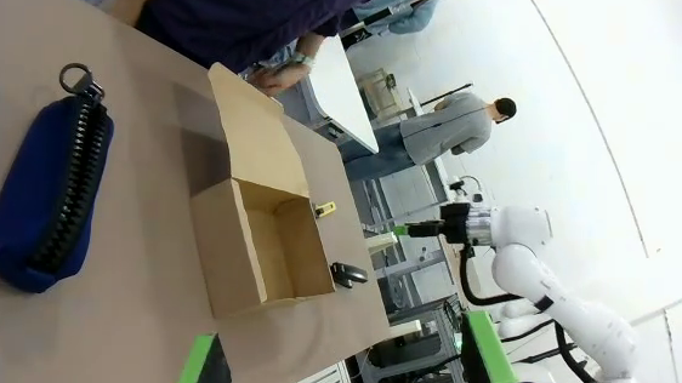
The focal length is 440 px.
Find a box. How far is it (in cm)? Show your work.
Pixel: (277, 263)
Opposite edges: (219, 66), (274, 306)
Size in pixels = sqrt((274 - 219)^2 + (306 - 66)^2) = 246 px
Real size: about 41.5 cm
Depth = focal length * real size / size in pixels = 440 * 41.5 / 246 = 74.2 cm
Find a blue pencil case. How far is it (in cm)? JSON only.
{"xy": [37, 236], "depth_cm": 32.8}
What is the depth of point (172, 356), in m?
0.496
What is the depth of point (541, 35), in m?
3.811
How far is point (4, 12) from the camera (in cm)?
38.7
